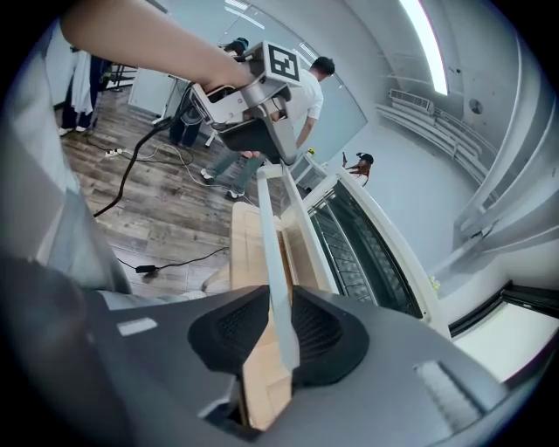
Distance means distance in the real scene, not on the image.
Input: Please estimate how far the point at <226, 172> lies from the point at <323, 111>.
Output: roughly 7.1 feet
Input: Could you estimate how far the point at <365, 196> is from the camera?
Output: roughly 0.7 feet
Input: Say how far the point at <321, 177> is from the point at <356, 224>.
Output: roughly 9.0 feet
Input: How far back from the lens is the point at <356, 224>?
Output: roughly 0.8 feet
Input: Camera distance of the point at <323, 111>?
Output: roughly 6.7 feet
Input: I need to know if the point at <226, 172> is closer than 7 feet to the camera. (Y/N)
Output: Y
